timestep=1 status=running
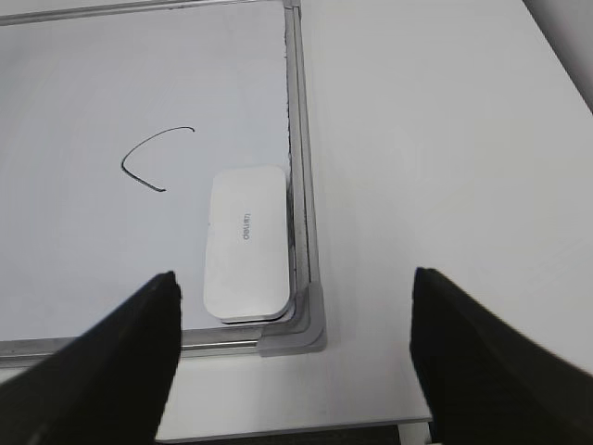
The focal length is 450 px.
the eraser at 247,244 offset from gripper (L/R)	3.1 cm to the left
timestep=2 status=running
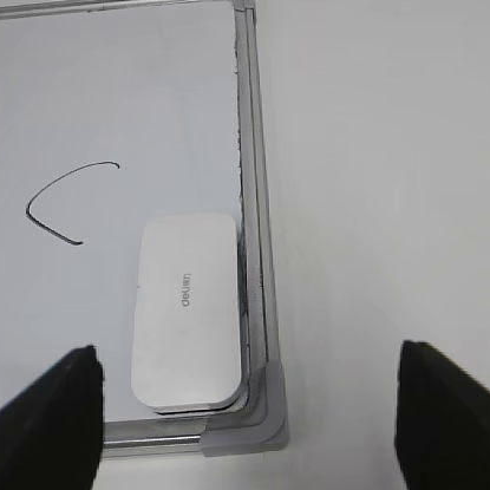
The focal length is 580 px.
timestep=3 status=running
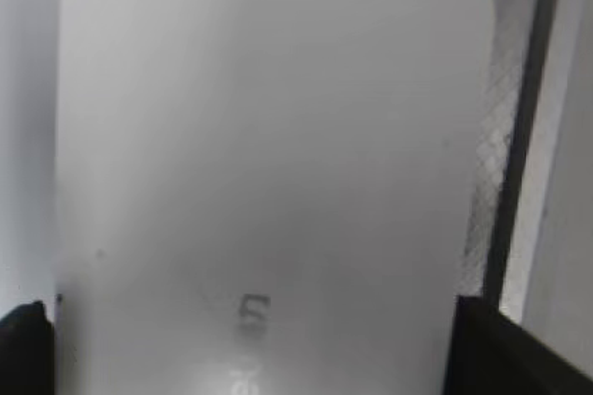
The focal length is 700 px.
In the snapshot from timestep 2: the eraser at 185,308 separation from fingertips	21.5 cm
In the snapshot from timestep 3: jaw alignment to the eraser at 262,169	0.3 cm to the right, 3.4 cm up
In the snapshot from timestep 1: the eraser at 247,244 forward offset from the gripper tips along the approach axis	19.3 cm
